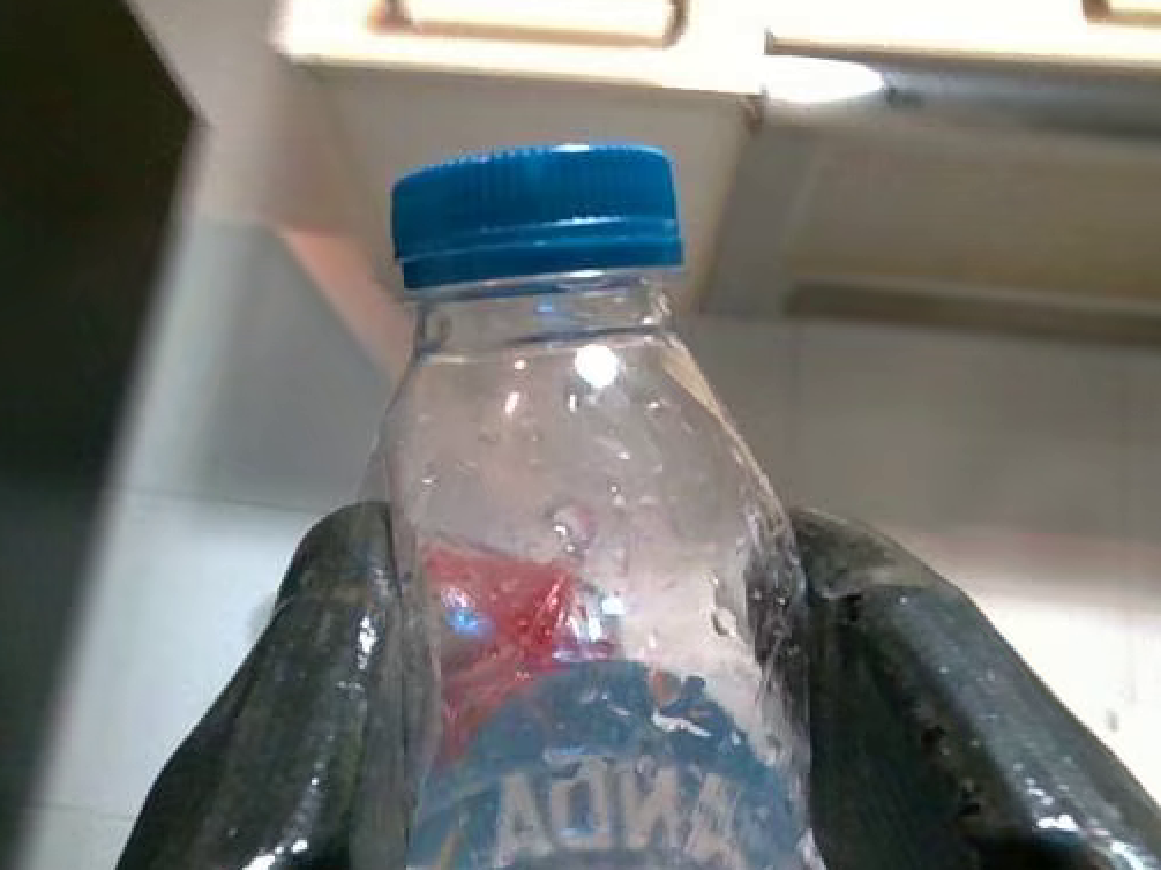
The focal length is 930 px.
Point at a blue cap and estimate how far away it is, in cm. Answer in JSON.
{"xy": [538, 208], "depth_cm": 8.1}
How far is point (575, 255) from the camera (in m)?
0.082
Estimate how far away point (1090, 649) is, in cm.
79.7
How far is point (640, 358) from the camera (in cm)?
9.0
